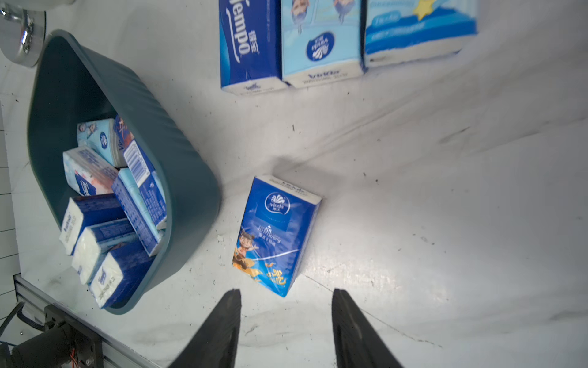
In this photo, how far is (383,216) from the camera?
146mm

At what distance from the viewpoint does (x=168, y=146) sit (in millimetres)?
170

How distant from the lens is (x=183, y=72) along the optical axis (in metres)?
0.21

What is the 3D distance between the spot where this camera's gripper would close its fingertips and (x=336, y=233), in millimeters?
78

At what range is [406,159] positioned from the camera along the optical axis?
0.449ft

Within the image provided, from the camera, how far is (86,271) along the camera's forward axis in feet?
0.60

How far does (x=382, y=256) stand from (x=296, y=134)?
0.11 m

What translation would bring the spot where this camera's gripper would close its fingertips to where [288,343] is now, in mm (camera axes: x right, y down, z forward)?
(2, 86, 94)

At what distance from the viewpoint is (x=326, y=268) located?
0.17 metres

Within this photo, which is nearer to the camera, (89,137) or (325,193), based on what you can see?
(325,193)

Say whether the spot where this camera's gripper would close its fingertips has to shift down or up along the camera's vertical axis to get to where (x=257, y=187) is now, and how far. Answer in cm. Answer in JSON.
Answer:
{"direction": "up", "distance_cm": 4.8}

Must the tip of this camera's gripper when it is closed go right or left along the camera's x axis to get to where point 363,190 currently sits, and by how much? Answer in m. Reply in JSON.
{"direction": "right", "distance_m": 0.056}

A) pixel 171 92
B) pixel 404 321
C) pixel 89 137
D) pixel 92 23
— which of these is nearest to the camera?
pixel 404 321

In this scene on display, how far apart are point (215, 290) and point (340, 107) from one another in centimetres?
21.0

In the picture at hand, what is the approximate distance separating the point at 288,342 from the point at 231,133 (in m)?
0.19

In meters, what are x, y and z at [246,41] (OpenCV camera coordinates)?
(-0.027, -0.095, 0.147)

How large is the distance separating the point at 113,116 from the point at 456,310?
39.7 centimetres

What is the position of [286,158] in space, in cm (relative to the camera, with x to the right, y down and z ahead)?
(0.1, -2.0, 17.2)

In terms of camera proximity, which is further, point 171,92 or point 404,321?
point 171,92

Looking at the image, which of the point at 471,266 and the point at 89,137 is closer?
the point at 471,266

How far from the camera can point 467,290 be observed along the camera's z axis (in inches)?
5.08

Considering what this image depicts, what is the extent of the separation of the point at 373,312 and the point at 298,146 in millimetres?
132

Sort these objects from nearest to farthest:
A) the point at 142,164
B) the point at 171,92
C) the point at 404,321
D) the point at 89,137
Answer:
the point at 404,321
the point at 142,164
the point at 171,92
the point at 89,137

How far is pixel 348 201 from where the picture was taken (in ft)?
0.51

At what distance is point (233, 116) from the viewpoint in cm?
19.1

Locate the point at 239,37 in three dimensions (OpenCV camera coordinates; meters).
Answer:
(-0.034, -0.099, 0.150)
